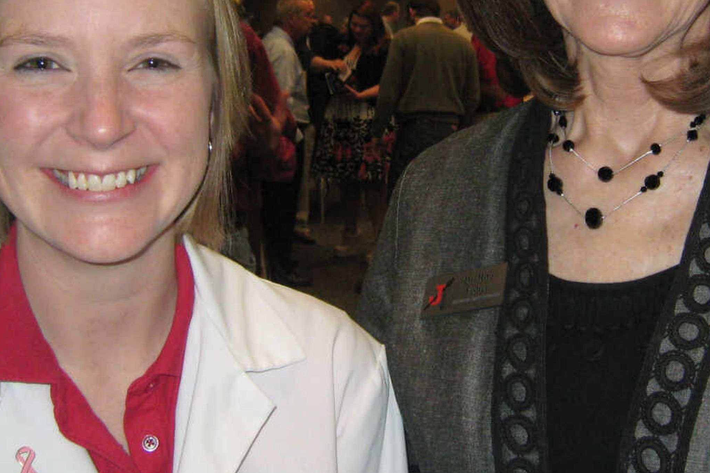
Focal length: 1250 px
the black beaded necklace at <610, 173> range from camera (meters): 0.97
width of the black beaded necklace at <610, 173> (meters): 0.12
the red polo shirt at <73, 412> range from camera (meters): 0.88
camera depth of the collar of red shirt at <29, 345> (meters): 0.88
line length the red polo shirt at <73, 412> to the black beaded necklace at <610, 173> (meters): 0.44
